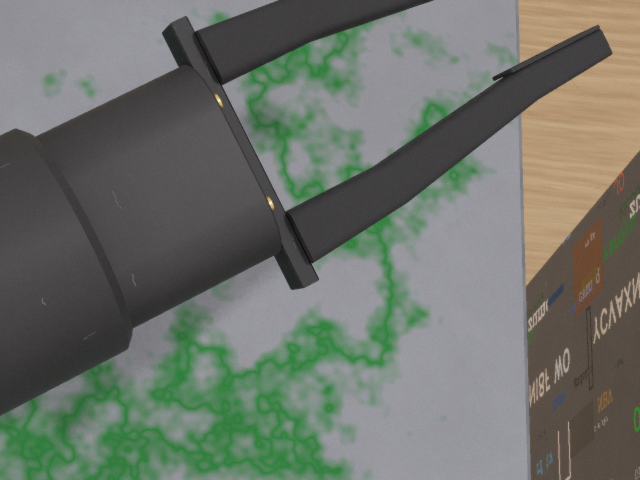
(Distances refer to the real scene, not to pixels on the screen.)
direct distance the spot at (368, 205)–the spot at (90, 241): 3.6 in.
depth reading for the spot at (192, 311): 28.7 in.
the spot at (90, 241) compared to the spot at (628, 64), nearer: The spot at (90, 241).
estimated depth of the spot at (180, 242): 21.5 in.
